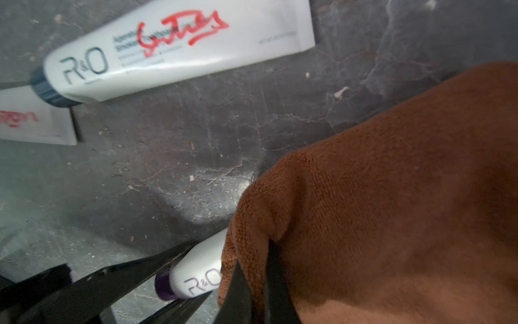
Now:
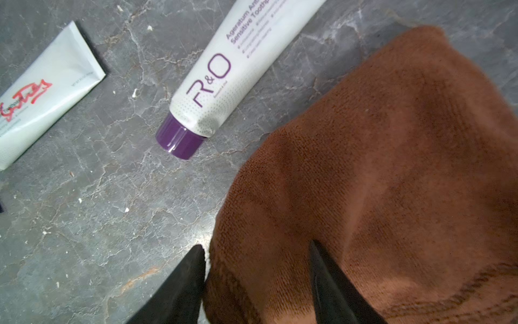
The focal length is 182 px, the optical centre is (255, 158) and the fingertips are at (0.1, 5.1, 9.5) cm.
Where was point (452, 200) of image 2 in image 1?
out of view
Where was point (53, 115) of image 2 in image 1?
[208, 72]
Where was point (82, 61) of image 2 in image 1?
[288, 11]
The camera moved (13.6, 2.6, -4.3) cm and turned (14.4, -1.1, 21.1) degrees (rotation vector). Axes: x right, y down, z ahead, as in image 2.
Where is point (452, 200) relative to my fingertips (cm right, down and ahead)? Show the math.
Same point in image 1: out of view, so can't triangulate
Depth ≈ 9.6 cm
Right of the camera = (x − centre x) × depth ÷ focal length = (452 − 255) × 9.6 ÷ 182 = 10.4 cm
Down from the camera = (y − centre y) × depth ÷ focal length = (200 − 158) × 9.6 ÷ 182 = 2.2 cm
From the fingertips = (right, down, depth) − fingertips = (10.4, 2.2, 9.6) − (0.1, 5.1, 9.5) = (10.3, -2.9, 0.1) cm
Between the fingers? no
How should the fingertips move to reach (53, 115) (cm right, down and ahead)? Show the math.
Same point in image 1: (208, 72)
Lens distortion: small
Without the rotation = (208, 72) rotated by (-14.4, 1.1, -21.1) degrees = (197, 142)
Parallax in x = 197 − 53 = 144 px
Pixels from centre = 197 − 255 = -58 px
Depth = (focal length × move right − pixels from centre × move ahead) ÷ parallax = (182 × 13.6 − (-58) × (-4.3)) ÷ 144 = (2475.2 − 249.4) ÷ 144 = 2225.8 ÷ 144 = 15.5 cm
Right of the camera ≈ -17.3 cm
Down from the camera ≈ -3.4 cm
From the fingertips = (right, down, depth) − fingertips = (-17.3, -3.4, 15.5) − (0.1, 5.1, 9.5) = (-17.4, -8.5, 6.0) cm
Between the fingers? no
